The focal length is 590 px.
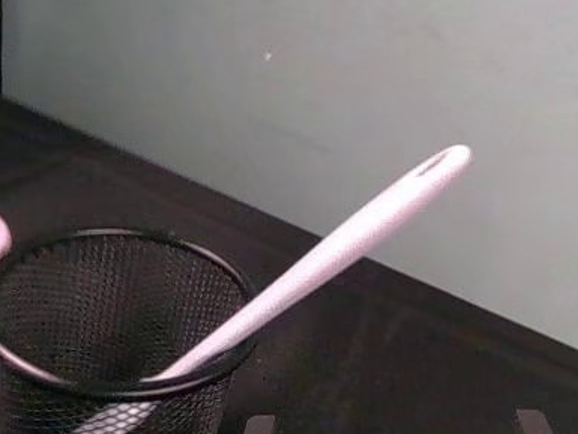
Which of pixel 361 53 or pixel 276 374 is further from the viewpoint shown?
pixel 361 53

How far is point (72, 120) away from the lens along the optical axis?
923mm

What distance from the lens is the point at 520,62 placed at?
640 mm

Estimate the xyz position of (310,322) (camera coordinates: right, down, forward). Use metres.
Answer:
(0.014, 0.067, 0.380)

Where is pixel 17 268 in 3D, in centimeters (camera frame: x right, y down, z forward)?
(-9.0, 1.7, 20.8)

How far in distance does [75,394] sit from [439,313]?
301 mm

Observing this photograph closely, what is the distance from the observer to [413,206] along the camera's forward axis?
175mm

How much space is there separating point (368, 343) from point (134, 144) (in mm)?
620

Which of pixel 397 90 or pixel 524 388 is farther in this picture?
pixel 397 90

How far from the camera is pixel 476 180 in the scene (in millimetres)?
712

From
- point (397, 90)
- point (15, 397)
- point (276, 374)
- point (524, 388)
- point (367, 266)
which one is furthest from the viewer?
point (397, 90)

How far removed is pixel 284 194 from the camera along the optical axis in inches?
32.54

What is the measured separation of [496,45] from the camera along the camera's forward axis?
0.65 m

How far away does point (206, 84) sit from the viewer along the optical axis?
812mm

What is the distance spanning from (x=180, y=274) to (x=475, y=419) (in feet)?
0.66

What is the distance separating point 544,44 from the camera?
2.046 feet

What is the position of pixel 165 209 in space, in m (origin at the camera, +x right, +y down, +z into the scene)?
(-0.090, -0.006, 0.453)

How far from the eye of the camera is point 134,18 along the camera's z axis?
820mm

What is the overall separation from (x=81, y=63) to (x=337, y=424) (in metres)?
0.73

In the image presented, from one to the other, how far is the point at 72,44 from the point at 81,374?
2.382 feet

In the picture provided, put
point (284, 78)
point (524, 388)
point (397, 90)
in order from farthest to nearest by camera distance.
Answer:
point (284, 78) → point (397, 90) → point (524, 388)

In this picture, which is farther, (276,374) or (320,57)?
(320,57)

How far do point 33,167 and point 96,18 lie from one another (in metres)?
0.46
